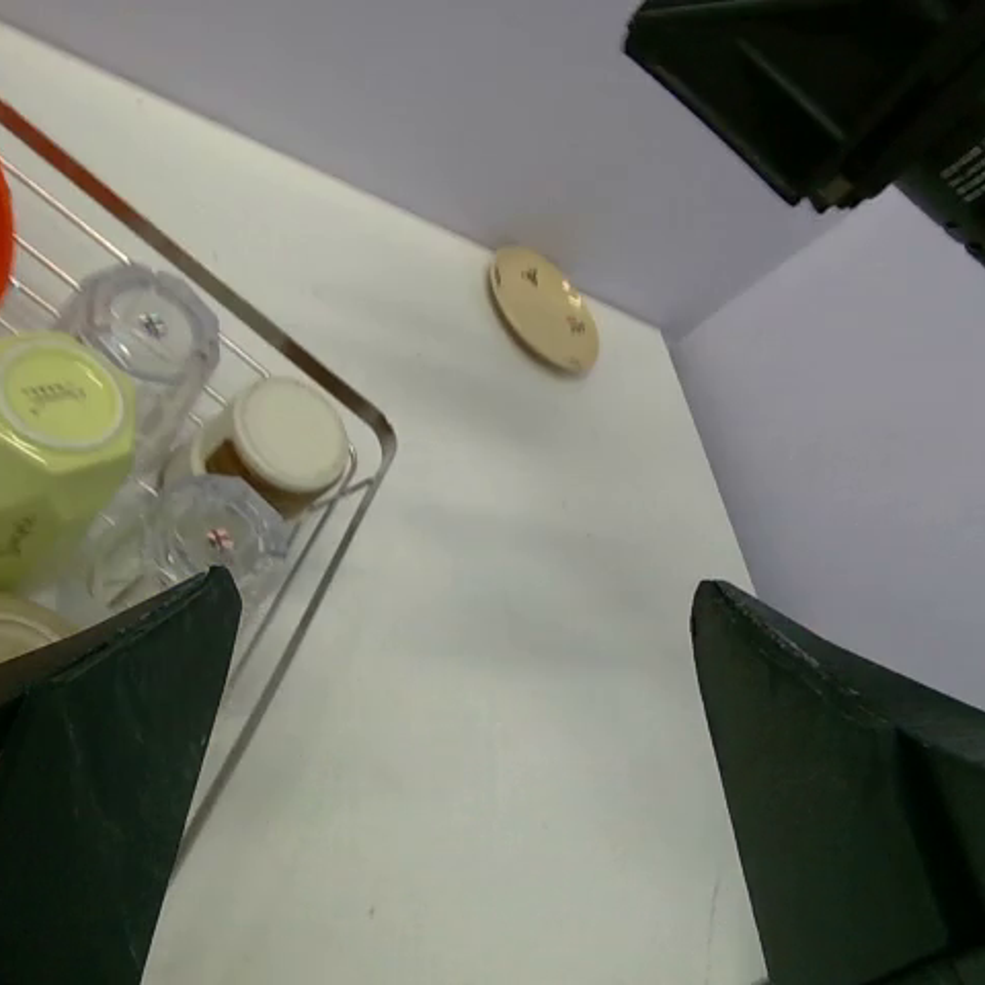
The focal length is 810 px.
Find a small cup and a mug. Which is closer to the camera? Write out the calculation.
Small cup: pixel (280, 440), depth ≈ 39.5 cm
Mug: pixel (15, 460), depth ≈ 28.6 cm
Compare the depths: 28.6 < 39.5
Closer: mug
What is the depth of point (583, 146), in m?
0.747
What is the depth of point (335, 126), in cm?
67.4
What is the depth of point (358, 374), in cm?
62.2
